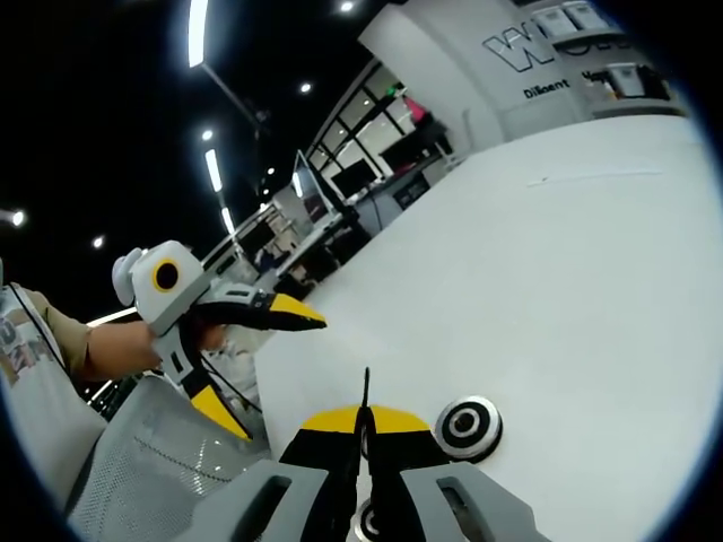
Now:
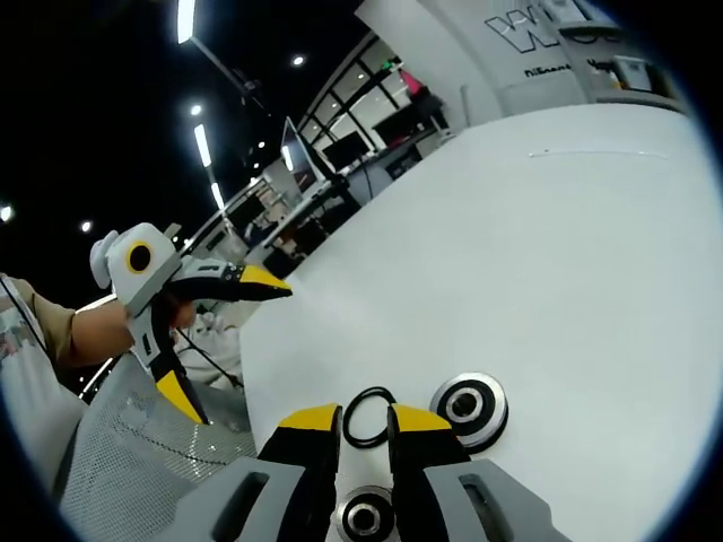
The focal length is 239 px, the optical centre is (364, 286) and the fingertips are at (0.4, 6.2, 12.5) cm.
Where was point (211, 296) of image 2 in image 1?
[239, 322]
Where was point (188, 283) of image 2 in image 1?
[215, 307]
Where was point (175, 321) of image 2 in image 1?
[203, 342]
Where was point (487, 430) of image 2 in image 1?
[481, 444]
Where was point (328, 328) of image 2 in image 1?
[342, 355]
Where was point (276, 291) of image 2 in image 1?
[308, 322]
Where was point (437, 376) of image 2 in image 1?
[442, 399]
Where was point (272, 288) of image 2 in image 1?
[305, 319]
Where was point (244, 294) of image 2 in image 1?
[274, 322]
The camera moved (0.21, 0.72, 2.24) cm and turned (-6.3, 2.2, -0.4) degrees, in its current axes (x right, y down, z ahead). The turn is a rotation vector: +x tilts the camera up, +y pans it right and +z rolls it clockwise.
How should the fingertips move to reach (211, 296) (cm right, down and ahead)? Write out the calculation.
In image 1: (239, 322)
Lens distortion: too large to triangulate
Estimated depth ≈ 19.3 cm
Right of the camera ≈ -14.5 cm
Down from the camera ≈ 0.9 cm
Offset = (right, down, depth) - fingertips = (-14.5, 0.9, 19.3) - (0.4, 6.2, 12.5) = (-14.9, -5.3, 6.8) cm
Is that point where the fingertips would close? no
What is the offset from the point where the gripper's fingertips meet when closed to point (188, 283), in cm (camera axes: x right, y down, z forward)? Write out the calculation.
In image 1: (215, 307)
Lens distortion: too large to triangulate
Estimated depth ≈ 18.0 cm
Right of the camera ≈ -16.6 cm
Down from the camera ≈ -0.3 cm
Offset = (right, down, depth) - fingertips = (-16.6, -0.3, 18.0) - (0.4, 6.2, 12.5) = (-17.0, -6.5, 5.5) cm
Is that point where the fingertips would close? no
